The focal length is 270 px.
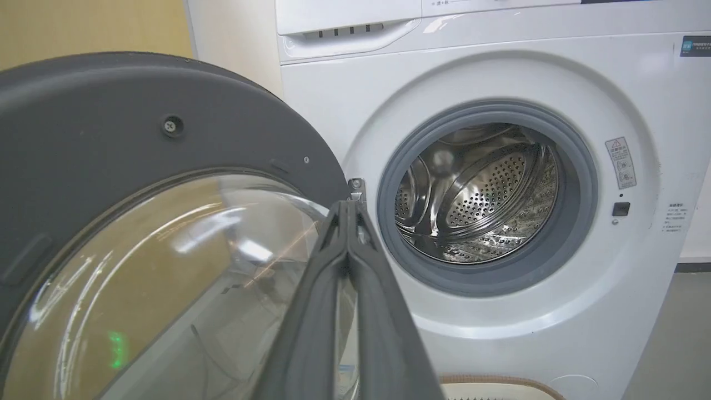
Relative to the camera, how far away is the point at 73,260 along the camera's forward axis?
0.166m

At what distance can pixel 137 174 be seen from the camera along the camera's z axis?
0.188 metres

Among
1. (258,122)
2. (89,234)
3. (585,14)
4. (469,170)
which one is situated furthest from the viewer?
(469,170)

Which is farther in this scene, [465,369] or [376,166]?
[465,369]

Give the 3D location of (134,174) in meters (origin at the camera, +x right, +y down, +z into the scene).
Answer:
(-0.152, -0.013, 0.186)

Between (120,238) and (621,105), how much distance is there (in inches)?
22.79

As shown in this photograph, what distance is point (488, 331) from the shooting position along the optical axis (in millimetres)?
511

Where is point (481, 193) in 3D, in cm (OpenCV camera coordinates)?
(38.4, 0.3, 80.5)

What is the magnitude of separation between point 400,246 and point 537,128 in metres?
0.284

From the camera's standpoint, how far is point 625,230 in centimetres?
41.5

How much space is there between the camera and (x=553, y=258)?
45.1 centimetres

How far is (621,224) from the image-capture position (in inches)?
16.27

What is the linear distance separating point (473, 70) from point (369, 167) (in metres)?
0.206

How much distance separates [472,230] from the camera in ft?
2.688

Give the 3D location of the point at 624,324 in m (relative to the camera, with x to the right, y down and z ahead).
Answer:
(0.483, 0.234, 0.454)

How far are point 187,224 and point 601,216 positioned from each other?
561mm

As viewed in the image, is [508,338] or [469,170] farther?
[469,170]

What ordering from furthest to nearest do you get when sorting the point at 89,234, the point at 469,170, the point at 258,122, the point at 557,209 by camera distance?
the point at 469,170, the point at 557,209, the point at 258,122, the point at 89,234

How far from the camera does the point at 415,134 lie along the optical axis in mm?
420

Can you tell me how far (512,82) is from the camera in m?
0.373

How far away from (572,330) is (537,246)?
6.62 inches

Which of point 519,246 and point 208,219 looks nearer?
point 208,219

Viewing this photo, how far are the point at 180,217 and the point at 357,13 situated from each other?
34.4 centimetres
